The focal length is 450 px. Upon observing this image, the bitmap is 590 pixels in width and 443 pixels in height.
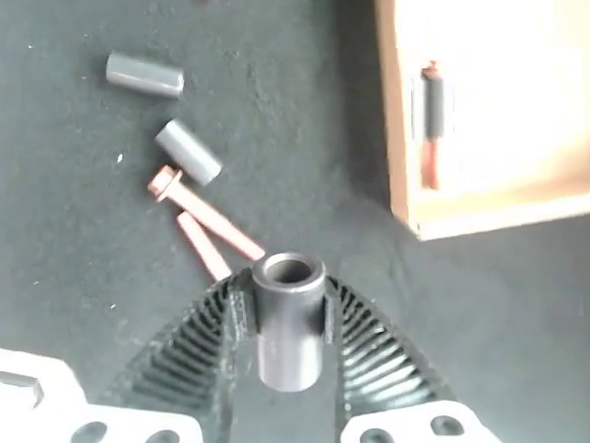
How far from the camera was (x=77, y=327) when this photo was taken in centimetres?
26.3

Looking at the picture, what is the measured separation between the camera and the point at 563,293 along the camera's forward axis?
1.097ft

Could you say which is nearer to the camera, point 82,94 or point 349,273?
point 82,94

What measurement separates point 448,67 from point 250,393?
23.8 centimetres

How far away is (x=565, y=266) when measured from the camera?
0.328 meters

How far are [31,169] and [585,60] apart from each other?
333mm

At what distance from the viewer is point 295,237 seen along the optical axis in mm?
277

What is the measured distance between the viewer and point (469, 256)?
307 mm

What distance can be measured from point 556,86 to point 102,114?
272 millimetres

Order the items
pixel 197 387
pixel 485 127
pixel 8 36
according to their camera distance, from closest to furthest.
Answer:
pixel 197 387, pixel 8 36, pixel 485 127

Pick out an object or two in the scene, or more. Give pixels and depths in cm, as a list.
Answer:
- dark sleeve (289, 325): 11.9 cm
- cardboard box (393, 133): 26.2 cm

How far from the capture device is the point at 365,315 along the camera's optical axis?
0.110 metres

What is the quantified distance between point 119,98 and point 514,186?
0.246 metres

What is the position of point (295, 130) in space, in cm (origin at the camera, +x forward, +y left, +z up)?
(26.1, 0.0, 5.3)

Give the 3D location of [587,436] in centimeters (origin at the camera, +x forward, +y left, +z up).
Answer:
(38.1, -25.0, -18.3)

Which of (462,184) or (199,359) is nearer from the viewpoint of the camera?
(199,359)

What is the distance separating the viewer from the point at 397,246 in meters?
0.293

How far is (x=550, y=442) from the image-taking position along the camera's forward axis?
37.1 centimetres
